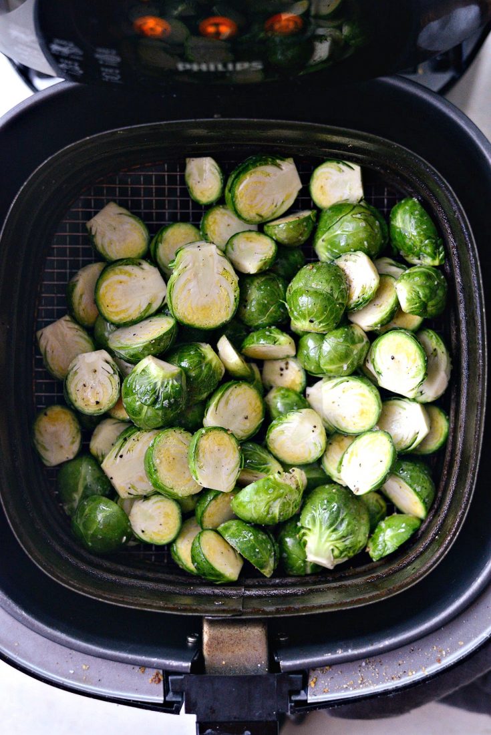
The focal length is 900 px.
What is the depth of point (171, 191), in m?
0.451
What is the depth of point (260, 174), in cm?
42.7
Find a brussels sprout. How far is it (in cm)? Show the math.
Location: (203, 286)
Edges: (198, 242), (207, 328)
Size in pixels = sqrt((207 - 198)^2 + (328 - 242)^2) = 86 px
Actual size ≈ 4.1 cm
Distance = focal length * actual size / size in pixels = 900 * 4.1 / 86 = 42.9 cm
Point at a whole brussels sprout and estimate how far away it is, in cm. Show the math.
Location: (317, 297)
Edges: (308, 331), (325, 263)
Size in pixels = sqrt((325 - 308)^2 + (331 - 263)^2) = 70 px
Actual size ≈ 3.3 cm
Distance = focal length * actual size / size in pixels = 900 * 3.3 / 70 = 42.4 cm
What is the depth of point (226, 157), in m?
0.444
